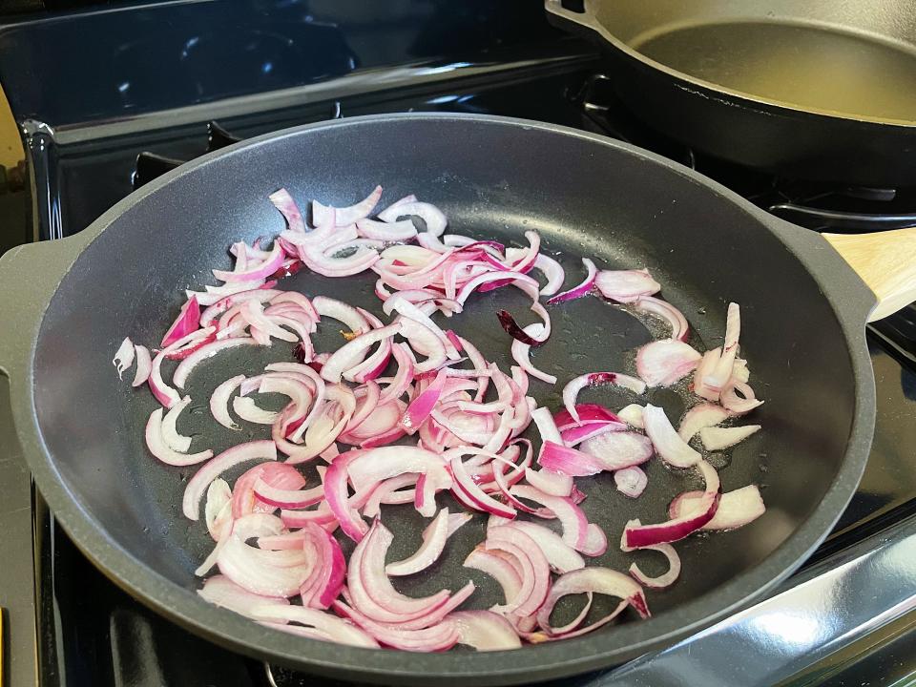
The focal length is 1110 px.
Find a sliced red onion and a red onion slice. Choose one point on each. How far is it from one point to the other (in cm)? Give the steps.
Sliced red onion: pixel (405, 636), depth ~ 33.4 cm
Red onion slice: pixel (318, 623), depth ~ 33.5 cm
Gap in the image plane ~ 2.6 cm
Depth gap = 33.5 - 33.4 = 0.1 cm
Straight-line distance = sqrt(gap in the image plane**2 + depth gap**2) = sqrt(2.6**2 + 0.1**2) = 2.6 cm
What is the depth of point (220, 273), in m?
0.461
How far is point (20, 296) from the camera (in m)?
0.357
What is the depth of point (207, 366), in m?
0.429
